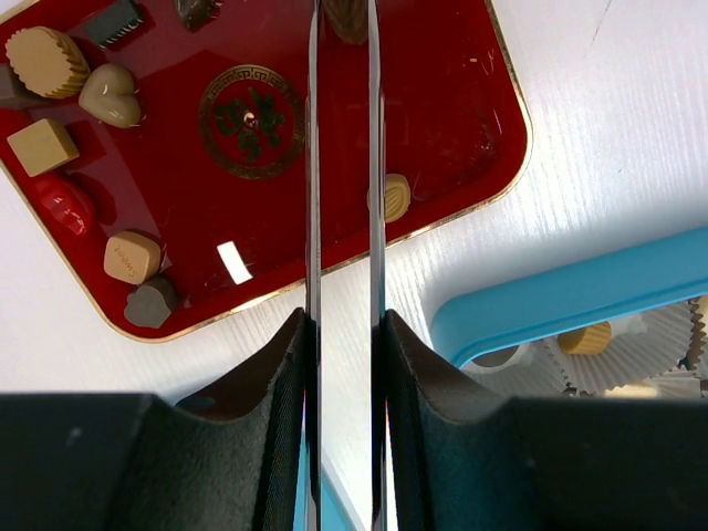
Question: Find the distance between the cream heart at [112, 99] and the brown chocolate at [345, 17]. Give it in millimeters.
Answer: 117

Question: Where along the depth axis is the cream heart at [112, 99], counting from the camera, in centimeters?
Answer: 20.5

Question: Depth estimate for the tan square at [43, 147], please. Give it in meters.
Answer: 0.208

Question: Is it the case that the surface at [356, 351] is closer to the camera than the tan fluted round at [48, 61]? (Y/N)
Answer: N

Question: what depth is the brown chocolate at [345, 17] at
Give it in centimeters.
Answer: 18.7

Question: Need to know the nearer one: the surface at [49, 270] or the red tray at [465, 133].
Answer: red tray at [465, 133]

